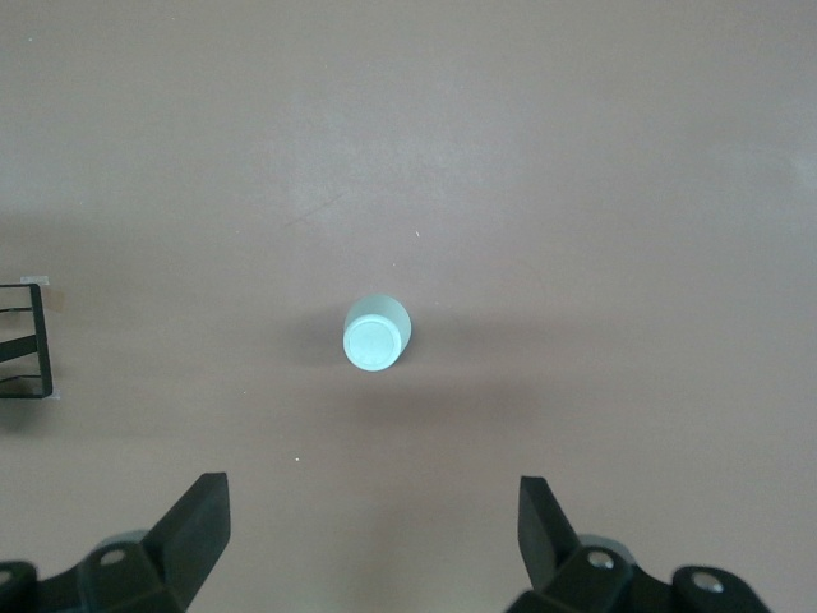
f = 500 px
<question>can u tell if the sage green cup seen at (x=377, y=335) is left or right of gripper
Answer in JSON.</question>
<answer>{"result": "left"}</answer>
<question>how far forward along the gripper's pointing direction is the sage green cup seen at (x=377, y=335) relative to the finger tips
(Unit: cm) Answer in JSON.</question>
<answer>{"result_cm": 31.3}</answer>
